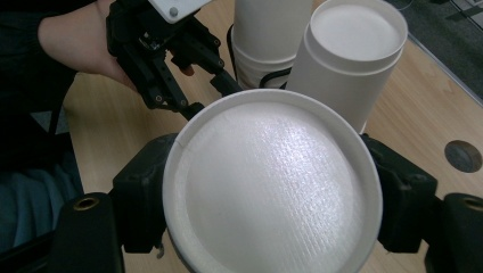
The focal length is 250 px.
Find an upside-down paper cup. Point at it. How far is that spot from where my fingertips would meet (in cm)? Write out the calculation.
Where the fingertips would meet: pixel (260, 150), depth: about 11.2 cm
Upside-down paper cup: pixel (272, 188), depth: about 7.4 cm
Ahead = object depth - fingertip depth = 7.4 - 11.2 = -3.8 cm
Right of the fingertips: about 0.1 cm
Down from the fingertips: about 0.9 cm
Total distance = sqrt(ahead^2 + right^2 + down^2) = sqrt((-3.8)^2 + 0.1^2 + 0.9^2) = 3.9 cm
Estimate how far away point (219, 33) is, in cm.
47.1
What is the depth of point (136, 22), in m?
0.21
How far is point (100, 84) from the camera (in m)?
0.44
